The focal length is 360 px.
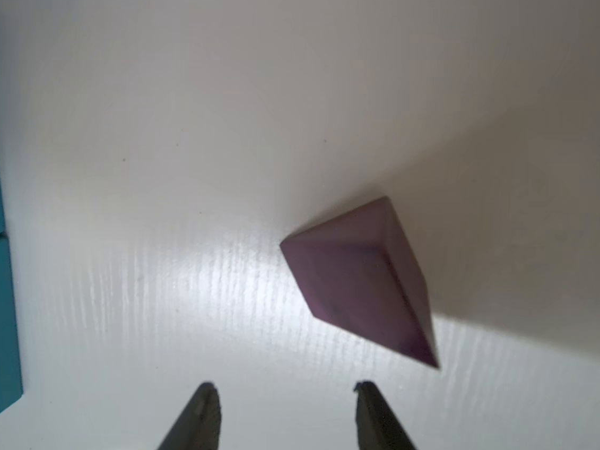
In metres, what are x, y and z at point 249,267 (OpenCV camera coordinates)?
(-0.019, 0.014, 0.133)

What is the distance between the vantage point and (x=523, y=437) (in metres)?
0.13

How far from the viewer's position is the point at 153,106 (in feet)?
0.40

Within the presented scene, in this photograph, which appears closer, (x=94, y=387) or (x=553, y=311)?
(x=553, y=311)

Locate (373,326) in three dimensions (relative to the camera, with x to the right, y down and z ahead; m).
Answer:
(0.021, 0.027, 0.109)

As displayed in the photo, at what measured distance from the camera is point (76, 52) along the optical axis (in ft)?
0.40

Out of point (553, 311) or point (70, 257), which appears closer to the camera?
point (553, 311)

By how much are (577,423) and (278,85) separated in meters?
0.14

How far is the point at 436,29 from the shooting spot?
9.6 centimetres

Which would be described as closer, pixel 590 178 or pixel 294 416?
pixel 590 178

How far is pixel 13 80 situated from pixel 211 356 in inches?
5.16

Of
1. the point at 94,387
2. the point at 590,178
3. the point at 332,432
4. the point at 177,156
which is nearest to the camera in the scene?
the point at 590,178

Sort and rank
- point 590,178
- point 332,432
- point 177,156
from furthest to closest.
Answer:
point 332,432 > point 177,156 > point 590,178

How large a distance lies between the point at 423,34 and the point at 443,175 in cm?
3.8

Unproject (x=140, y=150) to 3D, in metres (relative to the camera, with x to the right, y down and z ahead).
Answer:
(-0.059, -0.026, 0.128)

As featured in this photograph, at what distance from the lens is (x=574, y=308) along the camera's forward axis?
0.365ft

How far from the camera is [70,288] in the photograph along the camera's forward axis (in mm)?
157

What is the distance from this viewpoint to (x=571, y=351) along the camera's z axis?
11.5cm

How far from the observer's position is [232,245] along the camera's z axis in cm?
13.1

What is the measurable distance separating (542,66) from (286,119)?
7.0 cm

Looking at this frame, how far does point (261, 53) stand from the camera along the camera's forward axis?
107mm

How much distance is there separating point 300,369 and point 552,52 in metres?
0.12

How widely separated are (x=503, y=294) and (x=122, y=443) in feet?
0.60
